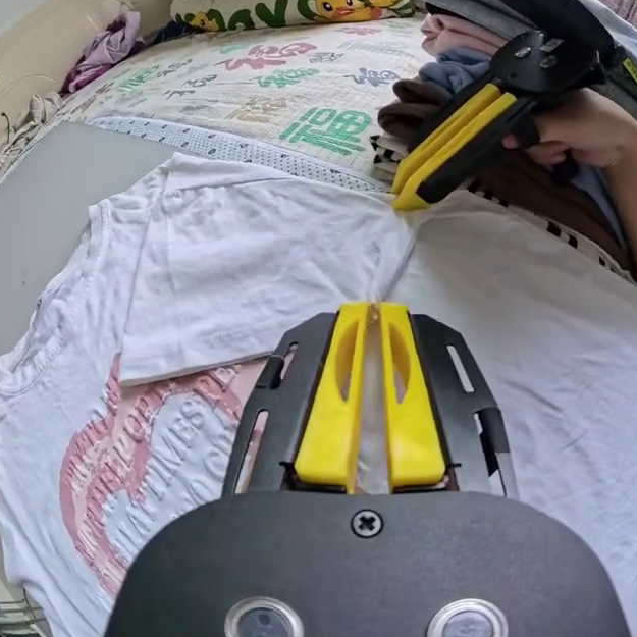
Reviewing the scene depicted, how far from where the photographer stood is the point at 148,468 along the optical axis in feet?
0.531

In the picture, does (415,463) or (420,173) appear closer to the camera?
(415,463)

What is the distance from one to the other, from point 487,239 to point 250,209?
205 millimetres

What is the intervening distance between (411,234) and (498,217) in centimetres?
8.7

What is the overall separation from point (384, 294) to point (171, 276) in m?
0.172

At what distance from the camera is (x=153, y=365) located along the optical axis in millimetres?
192

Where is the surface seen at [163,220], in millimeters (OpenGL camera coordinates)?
(-157, 92, -256)

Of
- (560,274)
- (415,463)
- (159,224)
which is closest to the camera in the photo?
(415,463)

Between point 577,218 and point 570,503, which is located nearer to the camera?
point 570,503

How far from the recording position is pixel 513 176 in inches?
8.06

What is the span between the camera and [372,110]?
1.005 feet

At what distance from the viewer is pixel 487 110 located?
0.133 meters

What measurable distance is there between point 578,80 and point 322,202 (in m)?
0.217

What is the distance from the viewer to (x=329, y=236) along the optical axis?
0.702 ft

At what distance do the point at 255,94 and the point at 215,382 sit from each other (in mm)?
436

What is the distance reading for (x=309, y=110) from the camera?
0.321 meters

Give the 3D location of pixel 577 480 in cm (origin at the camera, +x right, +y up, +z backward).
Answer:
(15.6, -10.9, -11.5)

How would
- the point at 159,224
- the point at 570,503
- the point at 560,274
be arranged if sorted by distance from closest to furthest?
the point at 570,503, the point at 560,274, the point at 159,224

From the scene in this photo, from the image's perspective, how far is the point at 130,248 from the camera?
247 mm

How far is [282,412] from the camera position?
78 mm

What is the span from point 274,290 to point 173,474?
0.140 meters

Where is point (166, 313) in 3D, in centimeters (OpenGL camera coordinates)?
(-11.8, 0.2, -20.9)

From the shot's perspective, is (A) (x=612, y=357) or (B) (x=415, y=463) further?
(A) (x=612, y=357)
